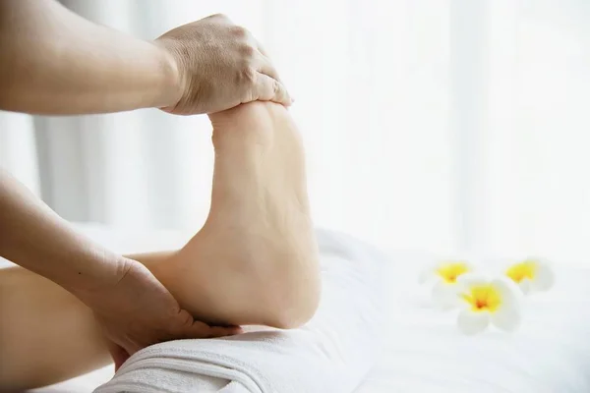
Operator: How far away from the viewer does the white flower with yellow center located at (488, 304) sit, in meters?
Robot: The white flower with yellow center located at (488, 304) sits about 1.219 m away.
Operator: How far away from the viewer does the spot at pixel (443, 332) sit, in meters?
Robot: The spot at pixel (443, 332) sits about 1.208 m away.
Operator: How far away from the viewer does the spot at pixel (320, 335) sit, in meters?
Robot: The spot at pixel (320, 335) sits about 1.069 m away.
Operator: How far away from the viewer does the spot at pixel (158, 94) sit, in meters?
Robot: The spot at pixel (158, 94) sits about 0.968 m away.
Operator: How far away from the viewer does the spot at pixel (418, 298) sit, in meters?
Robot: The spot at pixel (418, 298) sits about 1.348 m away.
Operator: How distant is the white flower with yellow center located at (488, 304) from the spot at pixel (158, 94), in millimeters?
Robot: I'd say 454 mm.
